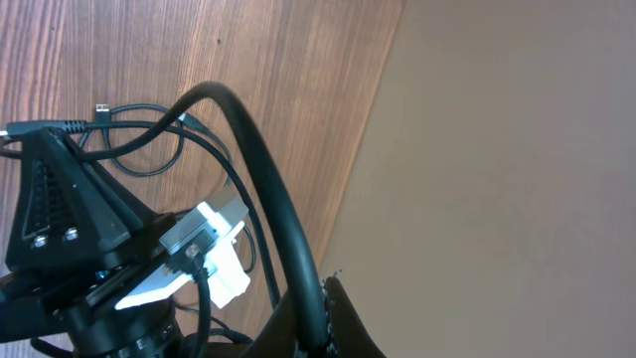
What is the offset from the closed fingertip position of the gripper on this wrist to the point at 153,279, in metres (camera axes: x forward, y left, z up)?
(0.085, 0.092, -0.023)

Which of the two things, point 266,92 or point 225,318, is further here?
point 225,318

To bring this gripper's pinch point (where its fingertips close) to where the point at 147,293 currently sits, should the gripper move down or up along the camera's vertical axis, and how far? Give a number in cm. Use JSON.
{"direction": "down", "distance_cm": 3.0}

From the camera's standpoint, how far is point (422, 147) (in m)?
0.586

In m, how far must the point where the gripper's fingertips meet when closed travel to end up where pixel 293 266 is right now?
0.030

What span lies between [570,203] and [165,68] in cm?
55.5

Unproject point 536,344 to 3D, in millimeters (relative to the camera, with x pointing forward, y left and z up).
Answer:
(449, -306, -232)

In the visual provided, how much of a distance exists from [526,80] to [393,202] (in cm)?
29.5

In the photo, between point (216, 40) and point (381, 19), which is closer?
point (216, 40)

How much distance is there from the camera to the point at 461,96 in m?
0.539

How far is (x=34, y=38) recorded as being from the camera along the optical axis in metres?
0.311

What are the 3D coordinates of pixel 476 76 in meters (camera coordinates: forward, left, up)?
(0.523, -0.257, 0.169)

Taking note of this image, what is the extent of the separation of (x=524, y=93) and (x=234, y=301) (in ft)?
1.986

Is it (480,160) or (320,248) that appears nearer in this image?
(480,160)

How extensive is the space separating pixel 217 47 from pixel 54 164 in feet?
0.991

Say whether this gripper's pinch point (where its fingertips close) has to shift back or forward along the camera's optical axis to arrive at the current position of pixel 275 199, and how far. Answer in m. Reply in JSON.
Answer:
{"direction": "back", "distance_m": 0.024}

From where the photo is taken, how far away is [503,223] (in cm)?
48.6

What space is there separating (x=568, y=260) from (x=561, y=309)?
0.225 ft

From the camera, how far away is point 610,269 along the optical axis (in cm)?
39.7

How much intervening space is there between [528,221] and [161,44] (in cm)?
54.5

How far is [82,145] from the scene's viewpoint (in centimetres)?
36.3

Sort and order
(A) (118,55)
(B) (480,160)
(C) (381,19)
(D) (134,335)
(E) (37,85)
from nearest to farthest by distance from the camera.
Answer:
1. (D) (134,335)
2. (E) (37,85)
3. (A) (118,55)
4. (B) (480,160)
5. (C) (381,19)

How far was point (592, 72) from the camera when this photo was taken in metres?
0.417

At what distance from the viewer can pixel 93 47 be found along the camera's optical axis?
343 millimetres

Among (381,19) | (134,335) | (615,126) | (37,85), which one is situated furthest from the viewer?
(381,19)

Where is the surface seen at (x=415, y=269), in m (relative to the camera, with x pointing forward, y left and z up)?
(0.586, -0.177, -0.164)

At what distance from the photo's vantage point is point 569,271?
0.426 metres
